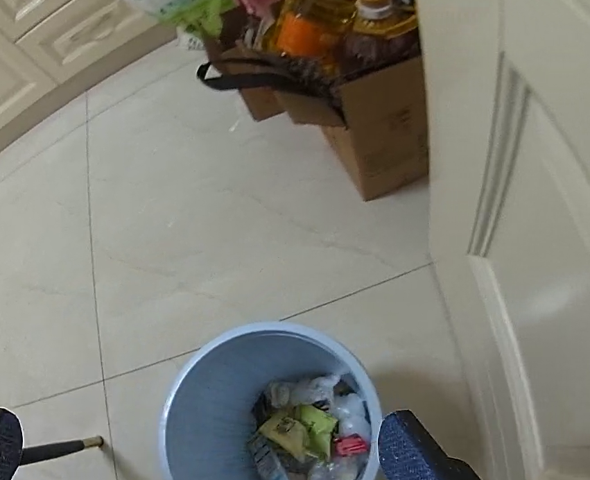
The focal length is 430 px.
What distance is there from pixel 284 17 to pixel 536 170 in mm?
518

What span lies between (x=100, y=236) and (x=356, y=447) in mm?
750

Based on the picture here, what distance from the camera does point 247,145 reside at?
941mm

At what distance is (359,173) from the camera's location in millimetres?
718

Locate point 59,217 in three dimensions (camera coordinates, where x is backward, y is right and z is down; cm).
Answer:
(-102.7, -62.5, -7.5)

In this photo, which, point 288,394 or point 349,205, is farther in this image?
point 349,205

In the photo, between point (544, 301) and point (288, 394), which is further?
point (288, 394)

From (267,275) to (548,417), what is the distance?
22.15 inches

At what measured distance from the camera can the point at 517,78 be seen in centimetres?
21.0

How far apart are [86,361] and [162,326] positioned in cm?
20.4

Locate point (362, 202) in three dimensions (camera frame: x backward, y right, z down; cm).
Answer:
(-80.5, 13.0, -7.2)

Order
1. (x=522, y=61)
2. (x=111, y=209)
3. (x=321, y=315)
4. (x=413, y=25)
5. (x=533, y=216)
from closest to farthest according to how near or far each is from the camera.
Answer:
(x=522, y=61), (x=533, y=216), (x=413, y=25), (x=321, y=315), (x=111, y=209)

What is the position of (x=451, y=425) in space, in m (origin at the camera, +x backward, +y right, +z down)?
(-0.596, 0.259, 0.274)

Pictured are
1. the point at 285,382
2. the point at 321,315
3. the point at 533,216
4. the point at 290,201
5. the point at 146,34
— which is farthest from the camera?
the point at 146,34

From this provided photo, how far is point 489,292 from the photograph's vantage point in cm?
42.5

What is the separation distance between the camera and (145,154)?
3.366 feet

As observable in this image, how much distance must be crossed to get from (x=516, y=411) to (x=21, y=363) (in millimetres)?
1030

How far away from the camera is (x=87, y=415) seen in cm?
75.5

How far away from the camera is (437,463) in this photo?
0.089 m

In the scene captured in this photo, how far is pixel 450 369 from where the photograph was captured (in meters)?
0.636

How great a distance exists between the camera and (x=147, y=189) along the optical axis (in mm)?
971

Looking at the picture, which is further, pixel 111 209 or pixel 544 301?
pixel 111 209

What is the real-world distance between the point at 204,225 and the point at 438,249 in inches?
18.92
